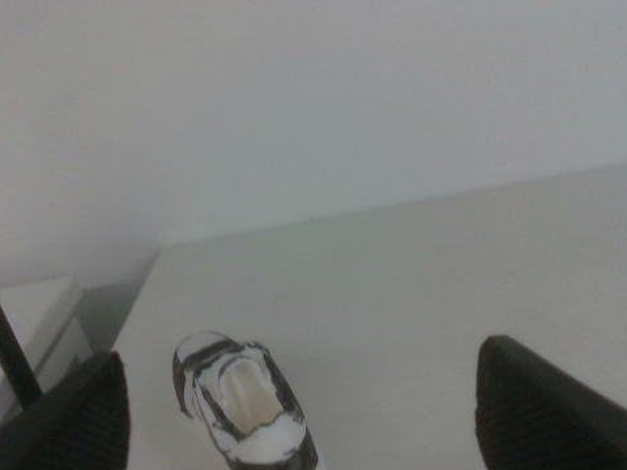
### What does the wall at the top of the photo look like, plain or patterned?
Plain and smooth.

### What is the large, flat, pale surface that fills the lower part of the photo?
It looks like a plain tabletop.

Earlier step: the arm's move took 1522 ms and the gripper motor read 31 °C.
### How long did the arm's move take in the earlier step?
The arm's move took 1522 ms.

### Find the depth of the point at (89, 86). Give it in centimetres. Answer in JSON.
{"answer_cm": 58.6}

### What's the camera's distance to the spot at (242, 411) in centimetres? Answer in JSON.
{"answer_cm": 29.8}

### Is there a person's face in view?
No, there isn't.

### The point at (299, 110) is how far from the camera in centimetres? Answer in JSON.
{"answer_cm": 59.3}

